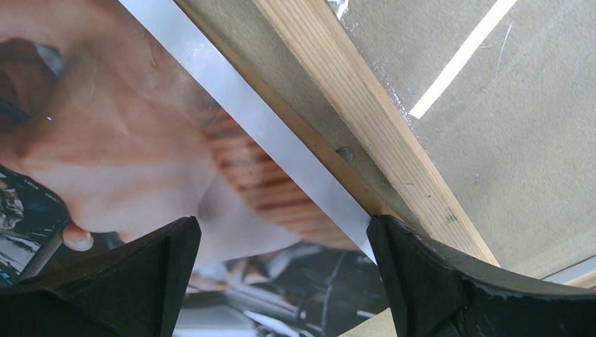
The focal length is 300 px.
What's the depth of the spot at pixel x=300, y=232 in this frame? (in mm) Roughly is fine. Just the number. 159
Depth reading at the spot at pixel x=365, y=116? (in mm) Roughly is fine. Just the number. 118
Guess how far the spot at pixel x=308, y=107 is from the lens. (in mm) Roughly is fine. Just the number. 134
Is the camera more than 78 millimeters away from the spot at pixel x=60, y=184? yep
dist the spot at pixel x=308, y=107 to the spot at pixel x=335, y=126? (in mm) Roughly is fine. Just the number. 15
what is distance of the spot at pixel x=523, y=286 to the camera
(in mm) Roughly is fine. Just the number. 65
Report the depth value at the spot at pixel x=335, y=126. (in mm) Roughly is fine. Just the number. 138
